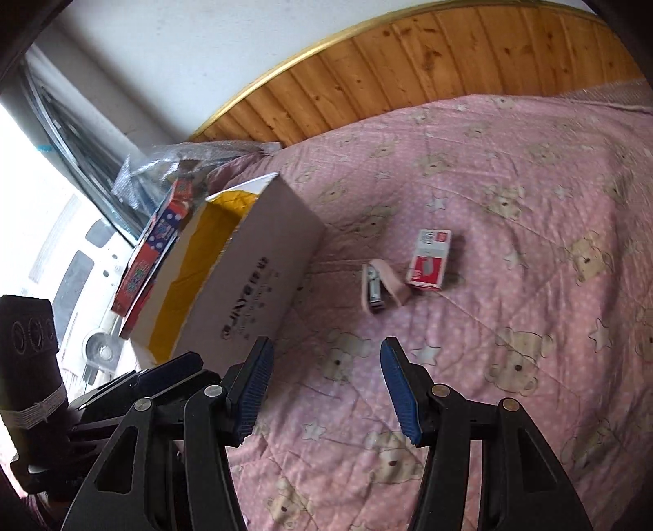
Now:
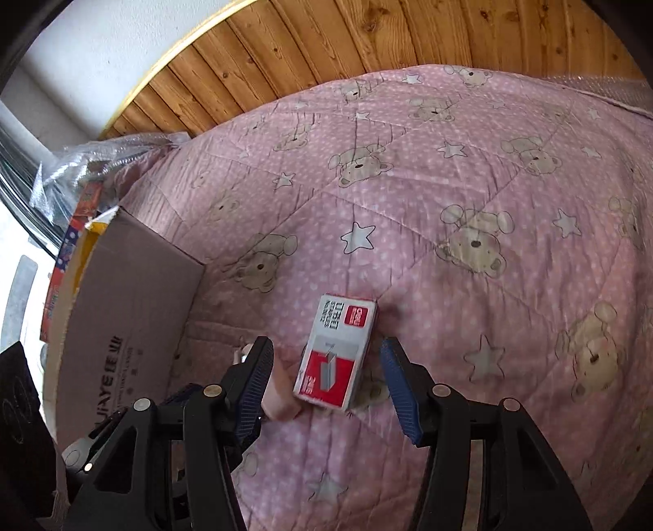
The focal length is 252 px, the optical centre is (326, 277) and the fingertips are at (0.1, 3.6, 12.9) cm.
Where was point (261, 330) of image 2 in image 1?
[377, 257]
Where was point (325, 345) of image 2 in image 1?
[425, 252]
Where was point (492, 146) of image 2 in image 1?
[515, 151]
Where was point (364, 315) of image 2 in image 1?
[446, 236]
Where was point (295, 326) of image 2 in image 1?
[401, 252]
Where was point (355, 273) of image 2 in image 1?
[436, 222]
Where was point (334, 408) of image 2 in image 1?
[432, 288]
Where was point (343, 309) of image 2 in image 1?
[434, 234]
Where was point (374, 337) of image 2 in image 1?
[451, 251]
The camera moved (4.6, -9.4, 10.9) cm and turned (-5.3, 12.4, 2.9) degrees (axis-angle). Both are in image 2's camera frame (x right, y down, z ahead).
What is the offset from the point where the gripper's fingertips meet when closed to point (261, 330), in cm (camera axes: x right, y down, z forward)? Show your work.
Same point in image 1: (377, 257)
Lens distortion: small
With the camera's turn undone = (377, 257) rotated by (5.3, -12.4, -2.9) degrees = (320, 233)
Parallax in y = 233 - 330 = -97 px
Pixels from centre = 233 - 277 = -44 px
Depth = (focal length * move down - pixels from centre * move ahead) / parallax = (252 * (-9.4) - (-44) * 10.9) / (-97) = (-2368.8 - (-479.6)) / (-97) = -1889.2 / (-97) = 19.5 cm
Right of the camera: about -5.2 cm
Down from the camera: about 4.3 cm
Offset = (right, down, depth) - fingertips = (-5.2, 4.3, 19.5) - (0.1, 3.6, 12.9) = (-5.3, 0.7, 6.6) cm
Between the fingers? no
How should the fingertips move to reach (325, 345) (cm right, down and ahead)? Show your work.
Same point in image 1: (425, 252)
Lens distortion: small
With the camera's turn undone = (425, 252) rotated by (5.3, -12.4, -2.9) degrees = (365, 227)
Parallax in y = 227 - 345 = -118 px
Pixels from centre = 227 - 277 = -50 px
Depth = (focal length * move down - pixels from centre * move ahead) / parallax = (252 * (-9.4) - (-50) * 10.9) / (-118) = (-2368.8 - (-545)) / (-118) = -1823.8 / (-118) = 15.5 cm
Right of the camera: about 0.0 cm
Down from the camera: about 4.3 cm
Offset = (right, down, depth) - fingertips = (0.0, 4.3, 15.5) - (0.1, 3.6, 12.9) = (-0.1, 0.7, 2.6) cm
Between the fingers? no
